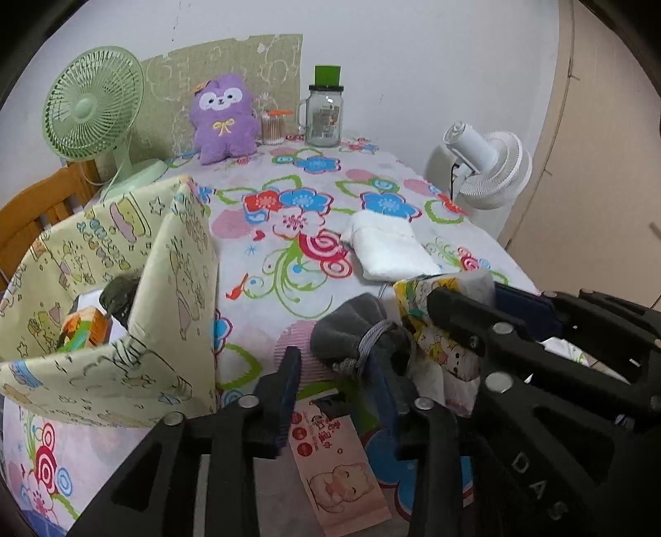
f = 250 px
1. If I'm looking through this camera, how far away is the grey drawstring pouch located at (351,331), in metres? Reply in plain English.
The distance between the lens and the grey drawstring pouch located at (351,331) is 0.144 m.
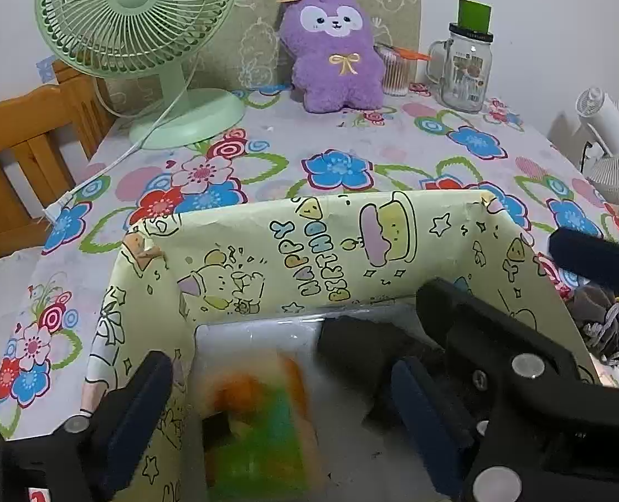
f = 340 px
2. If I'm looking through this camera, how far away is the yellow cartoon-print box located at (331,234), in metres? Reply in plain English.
The distance between the lens and the yellow cartoon-print box located at (331,234) is 0.173 m.
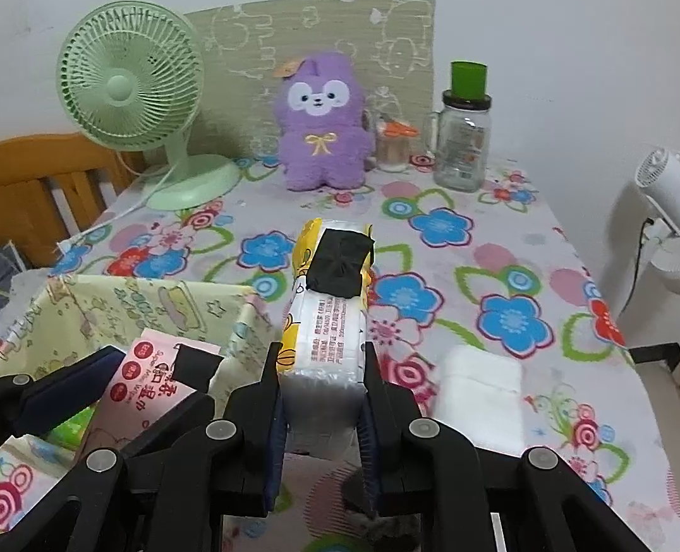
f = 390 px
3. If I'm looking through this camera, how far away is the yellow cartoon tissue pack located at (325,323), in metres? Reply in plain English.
The distance between the lens and the yellow cartoon tissue pack located at (325,323) is 0.105 m.
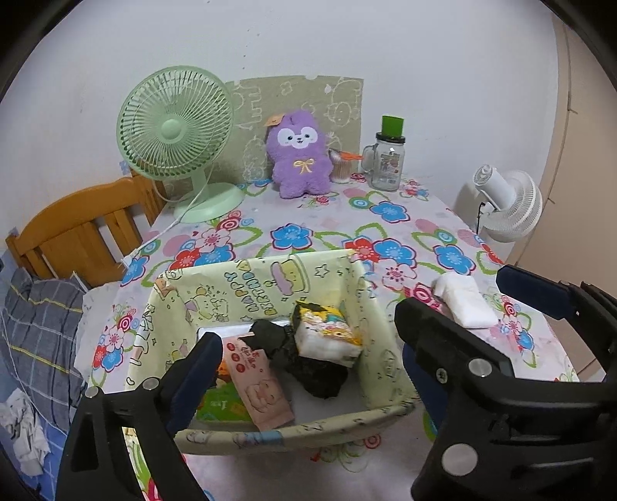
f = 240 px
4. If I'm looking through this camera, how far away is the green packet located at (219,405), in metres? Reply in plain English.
The distance between the lens and the green packet located at (219,405) is 0.170 m.
